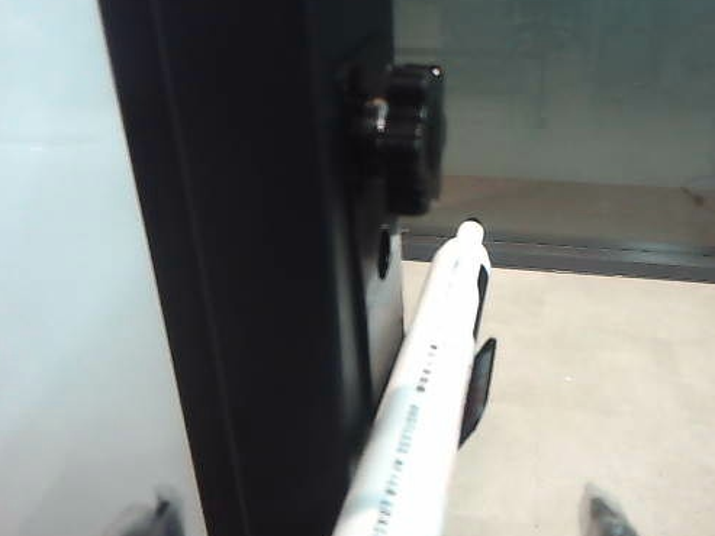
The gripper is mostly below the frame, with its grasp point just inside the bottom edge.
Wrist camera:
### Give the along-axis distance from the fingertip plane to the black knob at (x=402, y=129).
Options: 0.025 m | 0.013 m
0.025 m

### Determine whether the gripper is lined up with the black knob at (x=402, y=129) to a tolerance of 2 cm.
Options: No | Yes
No

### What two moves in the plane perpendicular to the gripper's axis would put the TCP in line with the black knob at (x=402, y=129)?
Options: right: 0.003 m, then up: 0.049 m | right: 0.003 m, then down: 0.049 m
right: 0.003 m, then up: 0.049 m

